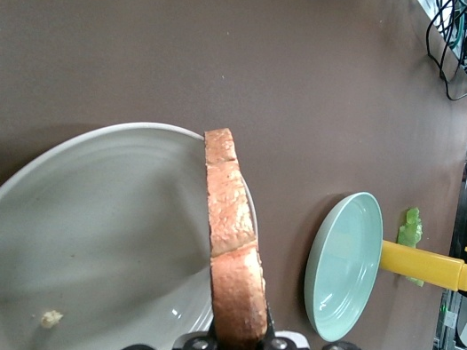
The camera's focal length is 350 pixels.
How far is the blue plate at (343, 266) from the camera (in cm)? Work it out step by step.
Physical span ≈ 19.3 cm
Opposite edges: (325, 339), (359, 193)
Span in pixels = √((359 − 325)² + (339 − 193)²) = 150 px
Distance = focal length × physical span / span in pixels = 350 × 19.3 / 150 = 45.0 cm
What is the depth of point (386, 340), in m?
0.746
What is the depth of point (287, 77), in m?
0.333
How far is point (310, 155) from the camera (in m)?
0.388
